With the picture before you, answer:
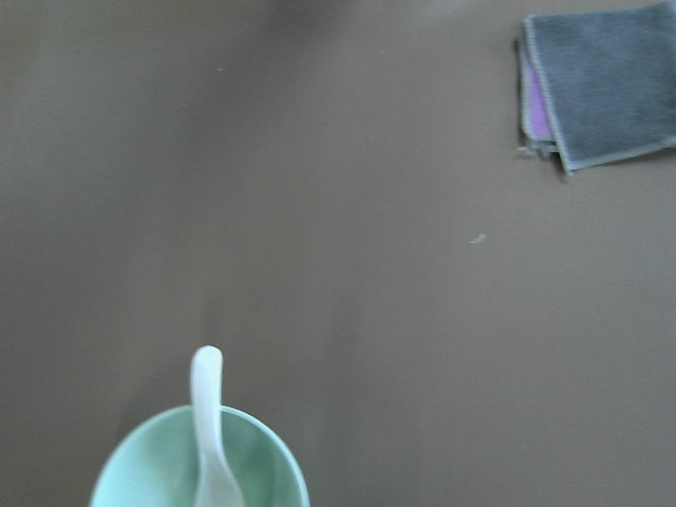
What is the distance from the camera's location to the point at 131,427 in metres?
0.366

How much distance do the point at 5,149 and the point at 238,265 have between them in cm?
24.5

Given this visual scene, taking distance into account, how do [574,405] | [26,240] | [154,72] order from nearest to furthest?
[574,405], [26,240], [154,72]

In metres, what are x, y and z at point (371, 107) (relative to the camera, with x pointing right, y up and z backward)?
(0.027, 0.122, -0.411)

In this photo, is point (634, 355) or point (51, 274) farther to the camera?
point (51, 274)

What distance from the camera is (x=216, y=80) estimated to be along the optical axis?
0.431 meters

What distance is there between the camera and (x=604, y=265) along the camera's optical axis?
0.361m

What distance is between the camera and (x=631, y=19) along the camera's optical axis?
0.416 m

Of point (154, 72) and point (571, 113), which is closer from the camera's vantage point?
point (571, 113)

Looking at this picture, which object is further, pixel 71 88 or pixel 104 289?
pixel 71 88

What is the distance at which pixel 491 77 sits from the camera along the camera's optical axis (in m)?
0.402

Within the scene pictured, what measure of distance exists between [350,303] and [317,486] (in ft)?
0.430

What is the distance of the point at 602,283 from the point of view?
1.176 feet

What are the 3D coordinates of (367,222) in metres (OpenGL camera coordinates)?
(0.022, 0.023, -0.387)

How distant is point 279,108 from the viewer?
0.419 metres

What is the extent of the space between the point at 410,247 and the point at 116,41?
332 mm

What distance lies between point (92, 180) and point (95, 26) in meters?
0.156

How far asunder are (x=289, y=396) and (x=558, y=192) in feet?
0.841

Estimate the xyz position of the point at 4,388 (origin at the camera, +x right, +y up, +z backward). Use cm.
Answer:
(-26.3, -10.7, -38.2)

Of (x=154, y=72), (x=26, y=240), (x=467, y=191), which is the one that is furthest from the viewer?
(x=154, y=72)

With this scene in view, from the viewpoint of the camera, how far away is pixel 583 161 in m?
0.383

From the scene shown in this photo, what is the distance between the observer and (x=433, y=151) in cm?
39.5

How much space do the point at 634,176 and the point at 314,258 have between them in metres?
0.254
